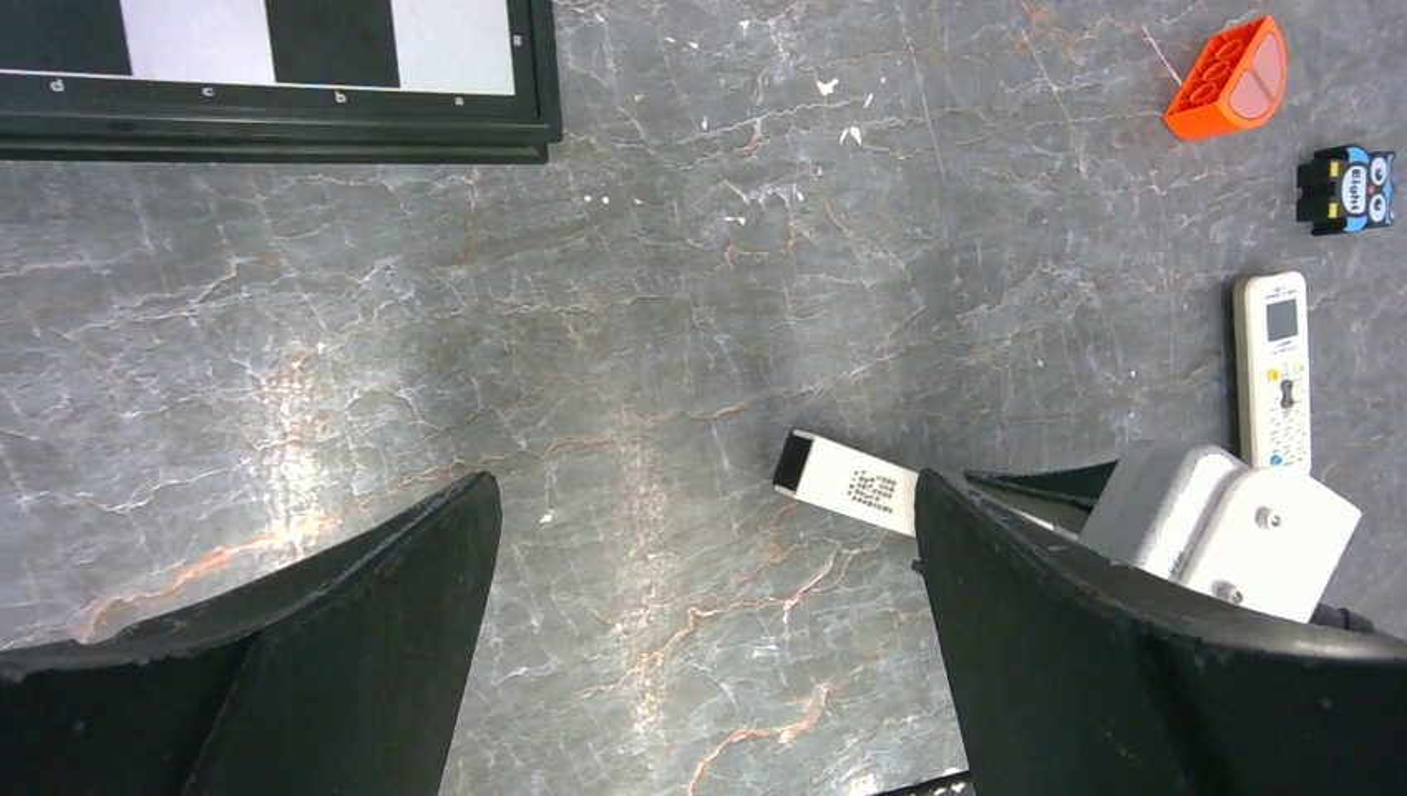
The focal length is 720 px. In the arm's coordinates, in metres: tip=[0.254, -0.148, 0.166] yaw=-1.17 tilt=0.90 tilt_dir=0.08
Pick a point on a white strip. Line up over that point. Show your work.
White strip: pixel (198, 42)
Spot straight below the gripper: (570, 430)
Error right in the picture ≈ -0.114 m
Error up in the picture ≈ 0.122 m
Picture right, in the arm's axes = (cos(yaw), sin(yaw)) = (cos(-1.17), sin(-1.17)) = (0.390, -0.921)
Picture up, in the arm's axes = (-sin(yaw), cos(yaw)) = (0.921, 0.390)
Move = error right × picture right + error up × picture up = -0.114 × (0.390, -0.921) + 0.122 × (0.921, 0.390) = (0.068, 0.153) m
Target = tip + move = (0.254, -0.148) + (0.068, 0.153) = (0.322, 0.005) m
Distance to move = √(0.068² + 0.153²) = 0.167 m
Lined up to begin with (within 0.02 m)? 0.167 ≥ 0.02, so no
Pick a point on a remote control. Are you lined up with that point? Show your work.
Remote control: pixel (1273, 314)
Spot straight below the gripper: (570, 430)
Error right in the picture ≈ 0.412 m
Error up in the picture ≈ 0.055 m
Picture right, in the arm's axes = (cos(yaw), sin(yaw)) = (cos(-1.17), sin(-1.17)) = (0.390, -0.921)
Picture up, in the arm's axes = (-sin(yaw), cos(yaw)) = (0.921, 0.390)
Move = error right × picture right + error up × picture up = 0.412 × (0.390, -0.921) + 0.055 × (0.921, 0.390) = (0.211, -0.358) m
Target = tip + move = (0.254, -0.148) + (0.211, -0.358) = (0.465, -0.506) m
Distance to move = √(0.211² + (-0.358)²) = 0.416 m
Lined up (within 0.02 m)? 0.416 ≥ 0.02, so no
